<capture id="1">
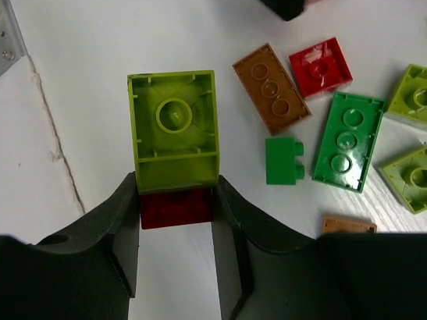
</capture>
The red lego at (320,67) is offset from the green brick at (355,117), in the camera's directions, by 23 millimeters to the left, 35 millimeters up and 1 millimeter forward.
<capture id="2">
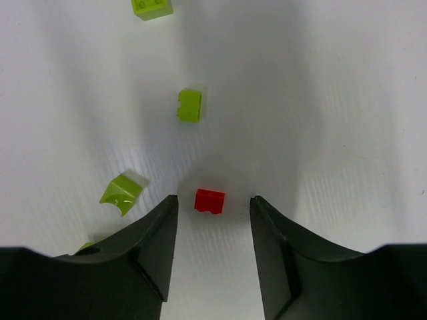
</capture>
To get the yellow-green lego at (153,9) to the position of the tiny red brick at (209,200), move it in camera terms 25 millimeters to the right, 92 millimeters down and 28 millimeters forward.
